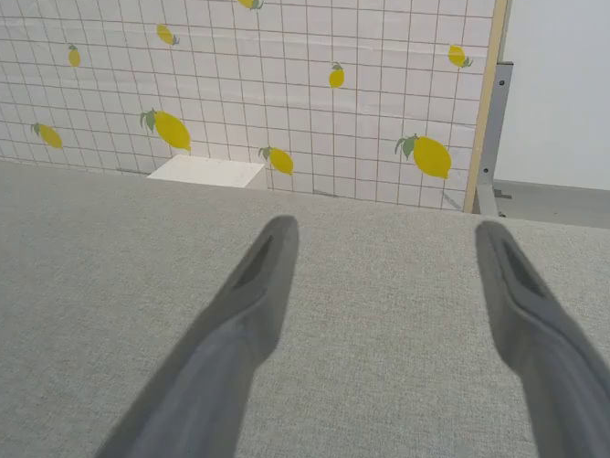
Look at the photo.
**So how far away from us is the spot at pixel (0, 134) in this picture?
1. 255.5 cm
2. 123.1 cm**
2. 123.1 cm

**I want to know how far the spot at pixel (46, 142) is from the camera.
1. 119.9 cm
2. 202.1 cm
3. 71.1 cm
4. 42.2 cm**
1. 119.9 cm

**Give me the direct distance from the spot at pixel (104, 127) to the spot at pixel (450, 275).
1. 28.8 cm
2. 53.8 cm
3. 100.4 cm**
3. 100.4 cm

